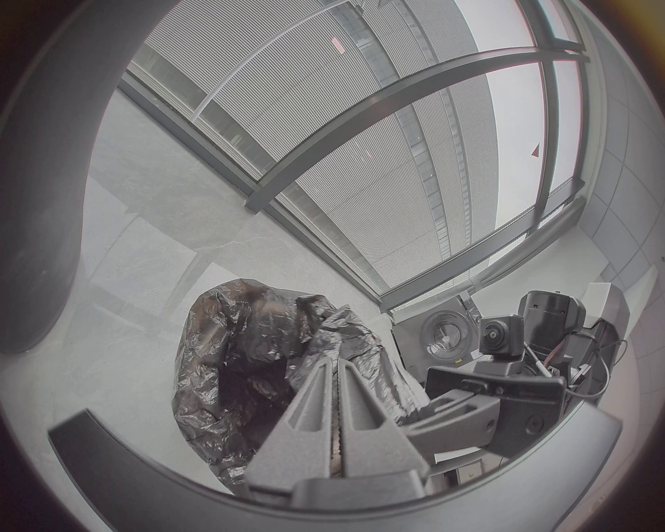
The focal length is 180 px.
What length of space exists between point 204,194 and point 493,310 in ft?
6.510

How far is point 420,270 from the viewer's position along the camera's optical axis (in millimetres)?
1411

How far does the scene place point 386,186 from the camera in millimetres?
806

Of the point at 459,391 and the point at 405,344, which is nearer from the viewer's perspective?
the point at 459,391

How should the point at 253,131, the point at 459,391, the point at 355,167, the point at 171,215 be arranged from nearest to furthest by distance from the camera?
1. the point at 459,391
2. the point at 171,215
3. the point at 253,131
4. the point at 355,167

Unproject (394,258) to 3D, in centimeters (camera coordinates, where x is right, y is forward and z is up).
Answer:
(43.3, 123.4, 5.8)

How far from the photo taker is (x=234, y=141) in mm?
544

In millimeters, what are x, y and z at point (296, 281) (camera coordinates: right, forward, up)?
(-147, 695, -58)

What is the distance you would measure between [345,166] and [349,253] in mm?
537

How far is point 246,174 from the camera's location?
651 mm

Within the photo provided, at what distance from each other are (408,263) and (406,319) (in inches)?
25.19

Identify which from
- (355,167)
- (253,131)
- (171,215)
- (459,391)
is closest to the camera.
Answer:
(459,391)

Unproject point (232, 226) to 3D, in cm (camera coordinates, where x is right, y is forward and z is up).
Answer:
(-32.9, 52.8, 13.1)

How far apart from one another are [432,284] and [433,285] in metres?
0.011

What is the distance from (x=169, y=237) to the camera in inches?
12.63

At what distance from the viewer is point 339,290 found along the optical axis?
1.003 m

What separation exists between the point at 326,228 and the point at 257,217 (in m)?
0.380

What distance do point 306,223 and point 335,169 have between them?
0.303m

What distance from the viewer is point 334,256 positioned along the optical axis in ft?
3.453

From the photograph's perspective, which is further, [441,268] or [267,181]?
[441,268]

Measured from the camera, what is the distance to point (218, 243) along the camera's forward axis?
1.475 ft

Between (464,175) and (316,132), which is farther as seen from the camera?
(464,175)

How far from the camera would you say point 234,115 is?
47.3 cm
